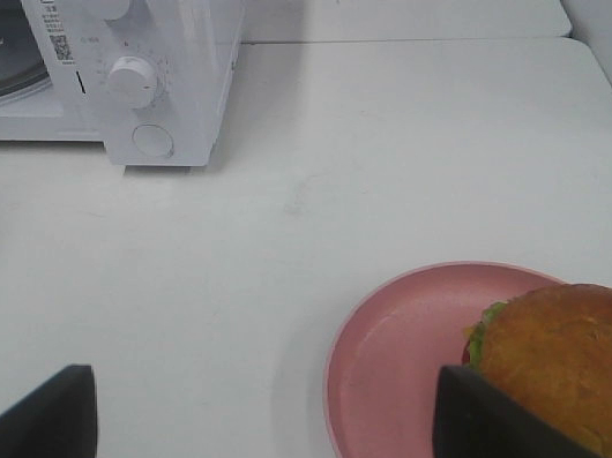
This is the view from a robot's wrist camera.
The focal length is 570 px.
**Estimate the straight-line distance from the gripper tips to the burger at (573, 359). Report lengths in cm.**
21.1 cm

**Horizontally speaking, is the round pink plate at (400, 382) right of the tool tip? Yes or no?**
yes

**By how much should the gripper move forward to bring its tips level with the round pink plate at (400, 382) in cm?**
21.8 cm

